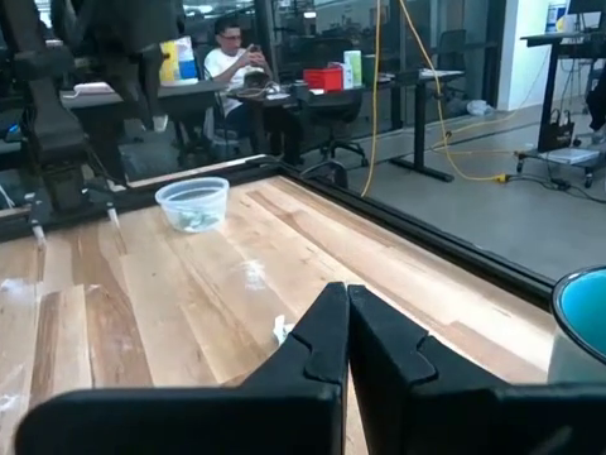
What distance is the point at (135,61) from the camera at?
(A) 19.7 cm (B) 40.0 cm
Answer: B
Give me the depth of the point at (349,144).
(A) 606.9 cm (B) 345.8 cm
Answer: B
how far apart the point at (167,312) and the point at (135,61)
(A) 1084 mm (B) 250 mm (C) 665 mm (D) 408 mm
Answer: B
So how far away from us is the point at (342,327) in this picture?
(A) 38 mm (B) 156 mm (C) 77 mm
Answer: C
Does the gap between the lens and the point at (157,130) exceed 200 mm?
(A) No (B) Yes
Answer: B
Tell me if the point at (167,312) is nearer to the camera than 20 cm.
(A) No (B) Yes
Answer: A
